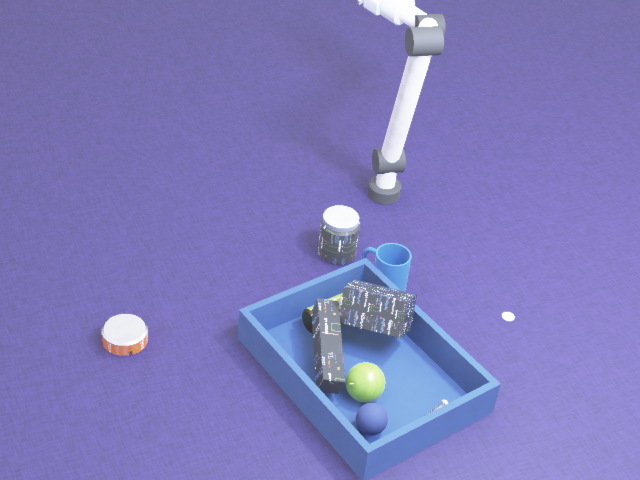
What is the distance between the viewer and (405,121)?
7.492 feet

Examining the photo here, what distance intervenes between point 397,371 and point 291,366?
0.227 meters

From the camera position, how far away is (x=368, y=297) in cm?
202.3

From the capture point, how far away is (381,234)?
2.372m

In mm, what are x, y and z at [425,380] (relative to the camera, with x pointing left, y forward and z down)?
(-197, 2040, 263)

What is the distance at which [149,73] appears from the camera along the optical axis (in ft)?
9.206

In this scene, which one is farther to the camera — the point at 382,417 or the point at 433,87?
the point at 433,87

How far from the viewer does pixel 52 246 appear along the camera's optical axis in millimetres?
2253

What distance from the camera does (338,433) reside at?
6.129 feet

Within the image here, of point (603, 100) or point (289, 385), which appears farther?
point (603, 100)

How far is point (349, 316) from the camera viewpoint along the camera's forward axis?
2041 millimetres

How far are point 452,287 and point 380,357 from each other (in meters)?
0.270

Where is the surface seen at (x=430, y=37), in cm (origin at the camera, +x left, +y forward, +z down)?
(-21.3, 209.9, -39.0)

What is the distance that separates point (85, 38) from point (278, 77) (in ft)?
1.760

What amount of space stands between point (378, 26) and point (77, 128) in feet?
3.164

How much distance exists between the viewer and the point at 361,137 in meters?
2.657

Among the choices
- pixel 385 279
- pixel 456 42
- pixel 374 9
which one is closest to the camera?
pixel 385 279
